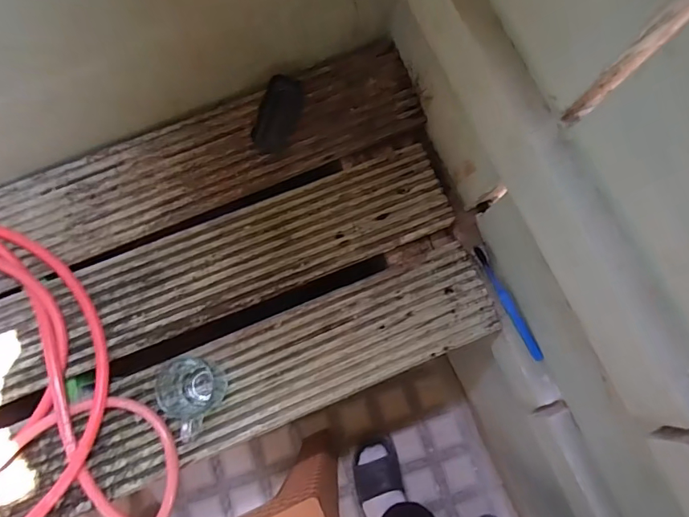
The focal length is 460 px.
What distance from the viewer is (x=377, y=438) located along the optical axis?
111.4cm

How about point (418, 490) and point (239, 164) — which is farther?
point (418, 490)

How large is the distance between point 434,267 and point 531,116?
28.6cm

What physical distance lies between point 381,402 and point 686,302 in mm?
851

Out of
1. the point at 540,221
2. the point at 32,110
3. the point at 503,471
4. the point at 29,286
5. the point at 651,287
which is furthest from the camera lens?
the point at 503,471

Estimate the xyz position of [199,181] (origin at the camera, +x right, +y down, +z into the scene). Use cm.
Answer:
(-21.2, -11.4, 66.9)

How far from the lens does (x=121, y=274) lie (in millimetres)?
658

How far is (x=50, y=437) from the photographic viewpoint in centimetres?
61.9

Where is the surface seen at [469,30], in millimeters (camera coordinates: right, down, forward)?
(123, -224, 449)

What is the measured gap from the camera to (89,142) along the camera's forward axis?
0.646 metres

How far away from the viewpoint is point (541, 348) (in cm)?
65.1

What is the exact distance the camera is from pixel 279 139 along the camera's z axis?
2.184 feet

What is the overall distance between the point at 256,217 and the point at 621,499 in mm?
636

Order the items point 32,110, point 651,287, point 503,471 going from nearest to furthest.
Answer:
point 651,287
point 32,110
point 503,471

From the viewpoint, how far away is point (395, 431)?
3.708 ft

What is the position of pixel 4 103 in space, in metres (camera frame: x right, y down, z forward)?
(-0.405, -0.185, 0.544)

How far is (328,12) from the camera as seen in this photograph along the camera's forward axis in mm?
603

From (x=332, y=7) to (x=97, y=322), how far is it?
0.533 m

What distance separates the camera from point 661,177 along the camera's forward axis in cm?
34.5

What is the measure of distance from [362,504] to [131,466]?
636 mm

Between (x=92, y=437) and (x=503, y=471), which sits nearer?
(x=92, y=437)

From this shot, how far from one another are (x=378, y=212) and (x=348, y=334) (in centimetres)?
18.5
